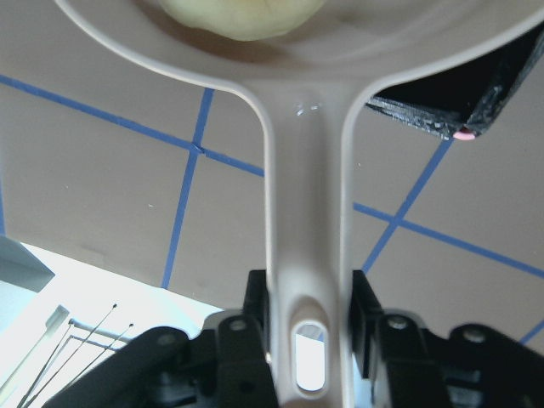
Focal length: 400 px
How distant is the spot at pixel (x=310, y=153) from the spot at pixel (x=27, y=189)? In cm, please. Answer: 50.1 centimeters
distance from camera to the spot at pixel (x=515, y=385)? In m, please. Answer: 0.090 meters
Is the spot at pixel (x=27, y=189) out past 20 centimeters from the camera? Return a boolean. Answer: True
